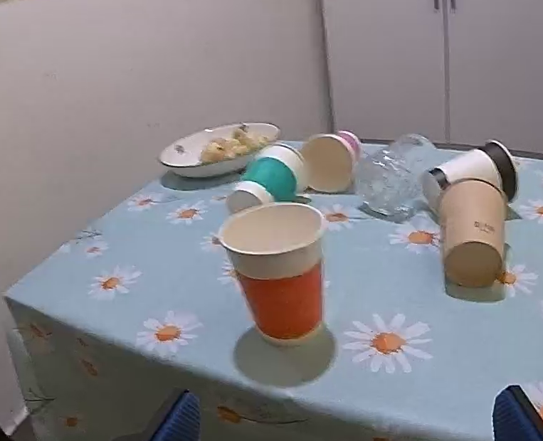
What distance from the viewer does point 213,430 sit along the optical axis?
1.170 ft

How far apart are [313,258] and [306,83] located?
156.7 cm

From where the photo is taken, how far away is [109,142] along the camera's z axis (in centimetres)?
95.7

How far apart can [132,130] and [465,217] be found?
0.865 m

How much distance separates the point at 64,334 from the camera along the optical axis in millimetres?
420

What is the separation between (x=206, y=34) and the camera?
1187 mm

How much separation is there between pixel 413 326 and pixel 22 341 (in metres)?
0.477

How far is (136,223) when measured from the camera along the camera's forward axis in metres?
0.587

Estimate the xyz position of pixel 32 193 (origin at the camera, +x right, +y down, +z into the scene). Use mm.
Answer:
(-485, -69, 790)

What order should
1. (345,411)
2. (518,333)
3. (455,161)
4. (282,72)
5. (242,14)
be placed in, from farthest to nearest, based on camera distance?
(282,72)
(242,14)
(455,161)
(518,333)
(345,411)

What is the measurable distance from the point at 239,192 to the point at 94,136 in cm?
58.7

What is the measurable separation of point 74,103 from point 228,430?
2.538 ft

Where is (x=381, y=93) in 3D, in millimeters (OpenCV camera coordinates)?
(445, -548, 1761)

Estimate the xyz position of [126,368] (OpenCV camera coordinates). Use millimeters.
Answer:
(-139, 132, 375)

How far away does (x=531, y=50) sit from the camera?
135.9 cm

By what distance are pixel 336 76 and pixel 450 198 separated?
5.140 ft

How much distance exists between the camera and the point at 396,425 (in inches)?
9.58

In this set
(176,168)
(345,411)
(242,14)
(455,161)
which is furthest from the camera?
(242,14)

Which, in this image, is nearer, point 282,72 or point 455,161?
point 455,161

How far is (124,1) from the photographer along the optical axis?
2.982 feet

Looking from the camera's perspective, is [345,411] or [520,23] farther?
[520,23]

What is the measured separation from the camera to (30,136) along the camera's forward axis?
77.0 centimetres

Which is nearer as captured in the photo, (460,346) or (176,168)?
(460,346)
